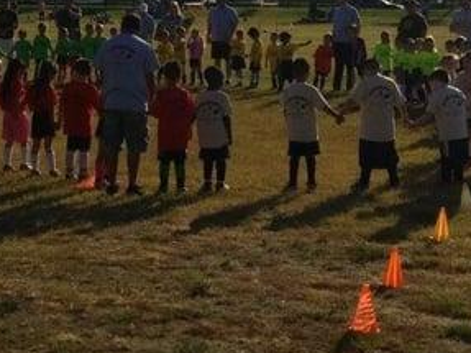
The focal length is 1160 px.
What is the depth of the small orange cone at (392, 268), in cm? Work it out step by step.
Edge pixels: (392, 247), (392, 289)
Physical size ~ 28.9 cm
Size in pixels = 289 - 247 = 42 px
Distance from the camera = focal length * physical size / size in pixels = 1160 * 28.9 / 42 = 798.2 cm
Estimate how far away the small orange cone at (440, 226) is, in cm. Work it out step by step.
Edge pixels: (445, 207), (437, 242)
Physical size ~ 29.7 cm
Size in pixels = sqrt((445 - 437)**2 + (242 - 207)**2) = 36 px
Distance from the camera = focal length * physical size / size in pixels = 1160 * 29.7 / 36 = 957.0 cm
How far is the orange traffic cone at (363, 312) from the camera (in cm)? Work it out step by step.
Edge pixels: (364, 284), (372, 333)
Physical size ~ 30.4 cm
Size in pixels = sqrt((372 - 364)**2 + (333 - 284)**2) = 50 px
Distance from the camera = focal length * physical size / size in pixels = 1160 * 30.4 / 50 = 705.3 cm
